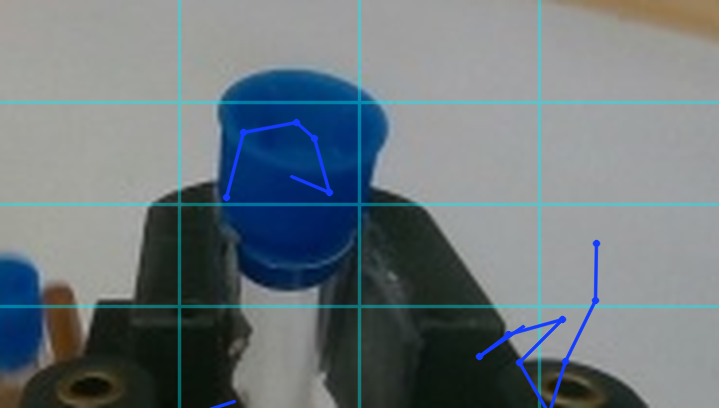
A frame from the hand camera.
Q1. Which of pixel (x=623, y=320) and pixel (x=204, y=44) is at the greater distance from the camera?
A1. pixel (x=204, y=44)

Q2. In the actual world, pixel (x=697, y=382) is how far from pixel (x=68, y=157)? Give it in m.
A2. 0.264

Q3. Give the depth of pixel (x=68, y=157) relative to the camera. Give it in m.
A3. 0.371

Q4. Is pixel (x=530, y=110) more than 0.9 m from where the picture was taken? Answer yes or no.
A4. No

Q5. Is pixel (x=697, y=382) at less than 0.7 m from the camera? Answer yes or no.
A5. Yes

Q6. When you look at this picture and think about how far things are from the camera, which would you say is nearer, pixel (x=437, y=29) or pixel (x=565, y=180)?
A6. pixel (x=565, y=180)

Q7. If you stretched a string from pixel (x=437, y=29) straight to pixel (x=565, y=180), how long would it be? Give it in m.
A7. 0.130

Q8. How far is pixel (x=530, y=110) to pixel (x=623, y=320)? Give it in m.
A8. 0.125

